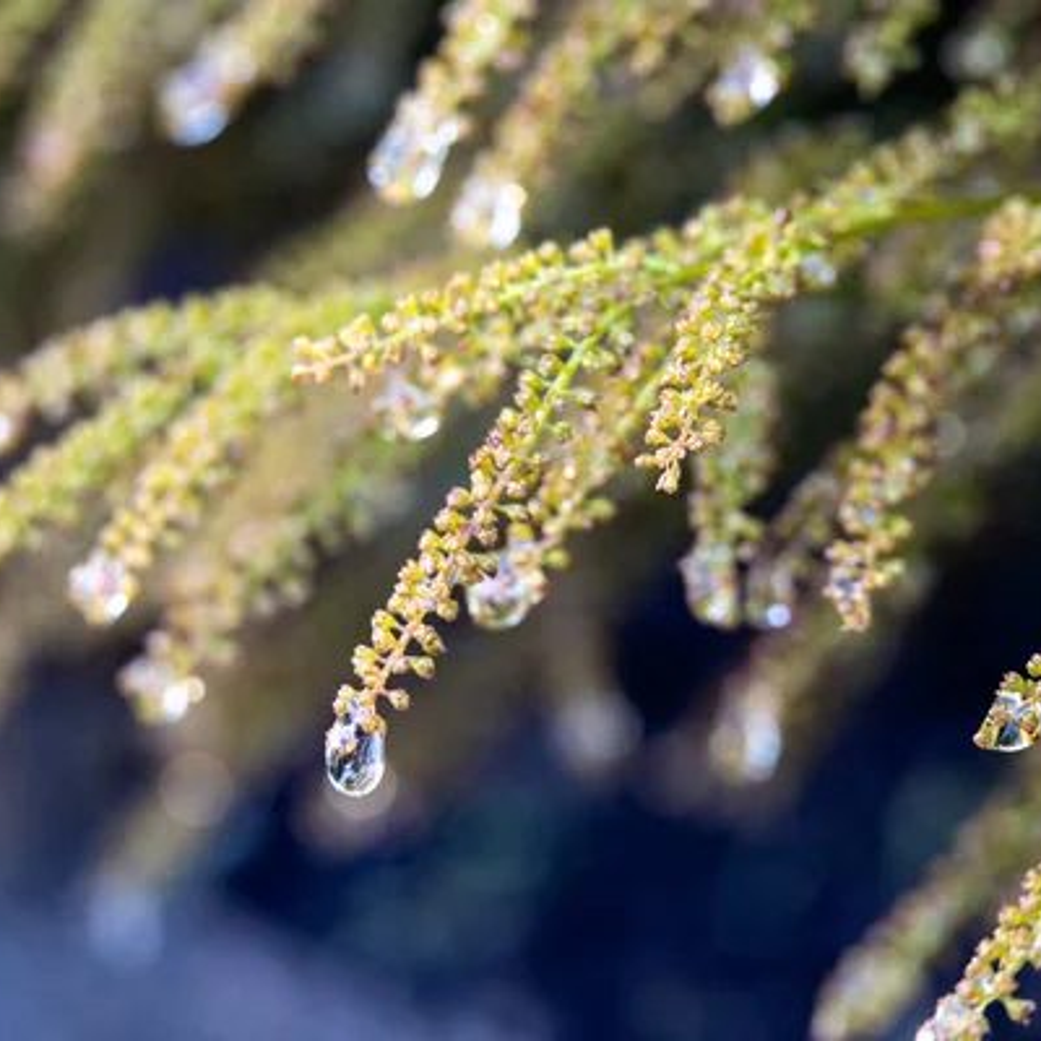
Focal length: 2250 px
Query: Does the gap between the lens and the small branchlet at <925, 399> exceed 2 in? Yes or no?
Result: yes
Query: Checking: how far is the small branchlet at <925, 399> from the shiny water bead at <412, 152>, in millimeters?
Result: The distance is about 30 mm.
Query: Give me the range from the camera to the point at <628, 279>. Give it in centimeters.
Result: Maybe 10.8 cm.
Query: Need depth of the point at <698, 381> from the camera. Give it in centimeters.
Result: Roughly 9.8 cm.
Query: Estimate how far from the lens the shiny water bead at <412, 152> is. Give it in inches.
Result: It's about 4.6 in away.
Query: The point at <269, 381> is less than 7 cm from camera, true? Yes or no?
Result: no
